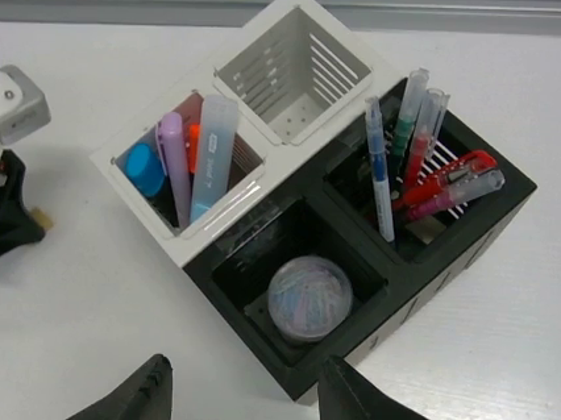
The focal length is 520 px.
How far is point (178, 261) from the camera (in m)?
0.323
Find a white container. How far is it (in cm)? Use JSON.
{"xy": [299, 73], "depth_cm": 41.5}
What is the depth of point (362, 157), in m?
0.334
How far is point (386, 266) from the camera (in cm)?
29.8
